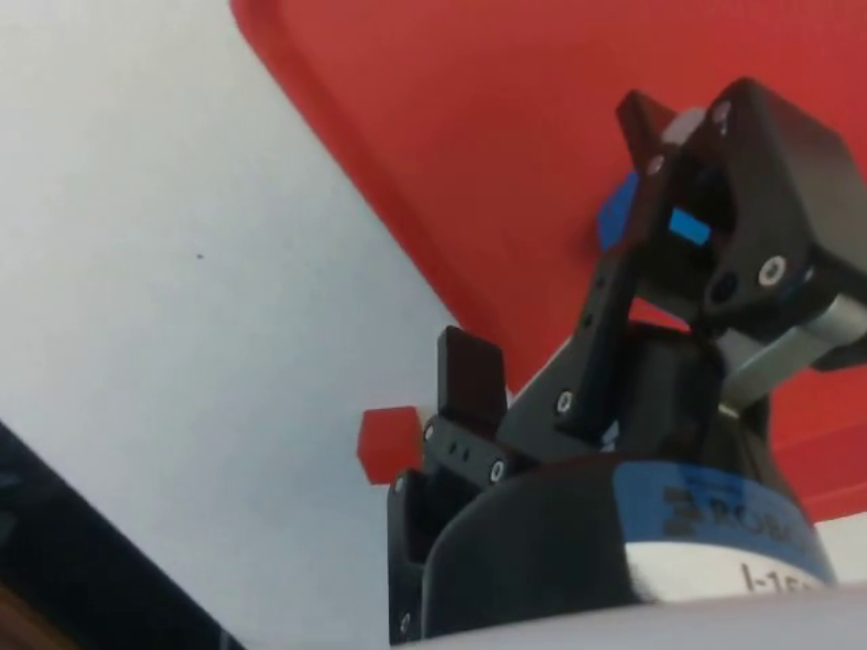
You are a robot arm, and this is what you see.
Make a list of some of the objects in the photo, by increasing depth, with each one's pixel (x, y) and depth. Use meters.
red tray: [482, 134]; 0.333 m
red cube: [389, 440]; 0.428 m

